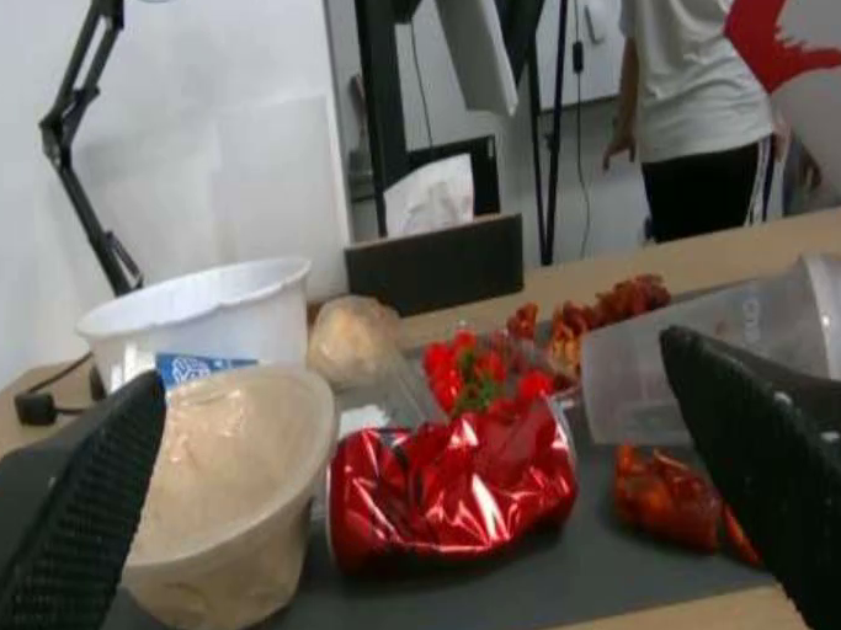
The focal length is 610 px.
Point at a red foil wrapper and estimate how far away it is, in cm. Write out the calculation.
Position in the image: (438, 492)
Opposite edges: (329, 511), (574, 466)
Apparent size = √((574 − 329)² + (511 − 466)²) = 249 px
Physical size ≈ 12.7 cm
Depth = focal length × physical size / apparent size = 610 × 12.7 / 249 = 31.1 cm
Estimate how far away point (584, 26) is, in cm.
251.9
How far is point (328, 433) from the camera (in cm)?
29.6
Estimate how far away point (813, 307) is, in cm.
31.6
